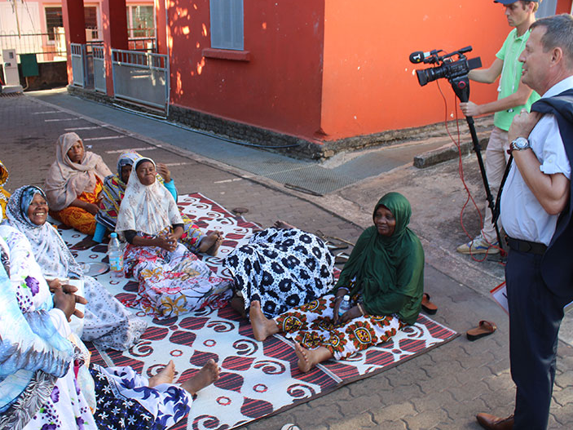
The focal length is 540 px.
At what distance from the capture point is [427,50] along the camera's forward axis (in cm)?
879

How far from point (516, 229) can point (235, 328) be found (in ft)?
7.11

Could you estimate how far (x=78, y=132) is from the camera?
1061 cm

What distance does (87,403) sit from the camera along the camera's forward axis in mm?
2226

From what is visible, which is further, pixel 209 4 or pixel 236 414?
pixel 209 4

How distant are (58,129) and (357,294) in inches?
354

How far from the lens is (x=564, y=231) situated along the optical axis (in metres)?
2.33

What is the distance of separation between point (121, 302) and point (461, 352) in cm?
256

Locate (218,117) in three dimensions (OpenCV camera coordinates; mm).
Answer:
(-1275, -1803, 10163)

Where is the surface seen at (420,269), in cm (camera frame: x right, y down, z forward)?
(92, 37, 371)

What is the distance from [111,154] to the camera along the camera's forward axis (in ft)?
28.8

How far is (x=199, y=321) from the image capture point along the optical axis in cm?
401

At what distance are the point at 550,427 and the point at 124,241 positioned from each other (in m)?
4.07

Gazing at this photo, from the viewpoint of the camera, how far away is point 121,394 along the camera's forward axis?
267 centimetres

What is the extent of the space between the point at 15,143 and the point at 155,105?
3425 mm

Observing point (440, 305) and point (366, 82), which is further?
point (366, 82)

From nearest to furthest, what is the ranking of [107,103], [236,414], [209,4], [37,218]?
[236,414], [37,218], [209,4], [107,103]

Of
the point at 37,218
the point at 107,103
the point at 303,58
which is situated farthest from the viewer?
the point at 107,103

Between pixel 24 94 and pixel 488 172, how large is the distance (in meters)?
14.9

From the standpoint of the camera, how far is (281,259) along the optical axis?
13.3 ft

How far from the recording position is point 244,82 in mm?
9389

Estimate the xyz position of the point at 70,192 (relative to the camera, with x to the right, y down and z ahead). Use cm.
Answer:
(-226, -23, 568)

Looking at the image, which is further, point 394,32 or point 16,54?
point 16,54
